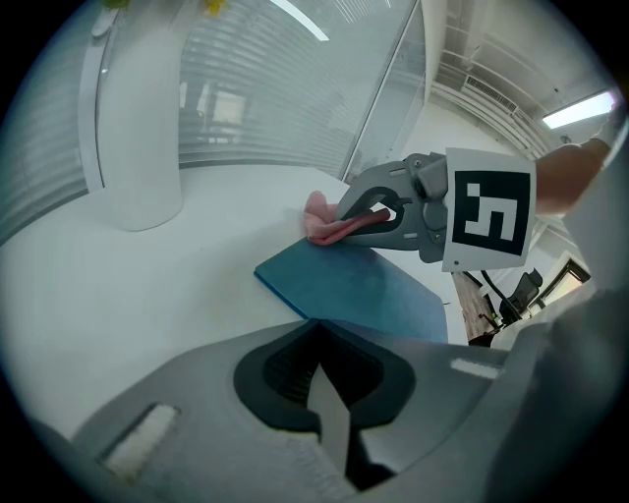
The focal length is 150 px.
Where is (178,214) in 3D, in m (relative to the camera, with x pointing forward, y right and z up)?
(0.157, -0.181, 0.047)

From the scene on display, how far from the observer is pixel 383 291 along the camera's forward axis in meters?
0.17

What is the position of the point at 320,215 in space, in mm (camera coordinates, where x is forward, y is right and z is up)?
(210, 12, 48)

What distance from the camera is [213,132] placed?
0.916ft

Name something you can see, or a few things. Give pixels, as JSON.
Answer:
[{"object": "cloth", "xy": [325, 223]}]

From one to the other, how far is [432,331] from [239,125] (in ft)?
1.97

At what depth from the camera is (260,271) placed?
137 millimetres

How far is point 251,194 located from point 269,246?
5.86 inches

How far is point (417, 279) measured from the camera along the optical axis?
224 mm

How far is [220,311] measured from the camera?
10.2cm

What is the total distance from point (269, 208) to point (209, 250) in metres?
0.13

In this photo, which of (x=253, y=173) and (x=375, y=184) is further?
(x=253, y=173)

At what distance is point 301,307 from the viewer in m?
0.12

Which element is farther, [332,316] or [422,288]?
[422,288]

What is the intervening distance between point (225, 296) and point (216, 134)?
1.385 feet

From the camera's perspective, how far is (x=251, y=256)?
15.4 centimetres

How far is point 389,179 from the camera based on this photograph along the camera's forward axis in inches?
5.37

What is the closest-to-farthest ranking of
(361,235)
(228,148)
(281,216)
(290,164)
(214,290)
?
1. (214,290)
2. (361,235)
3. (281,216)
4. (228,148)
5. (290,164)
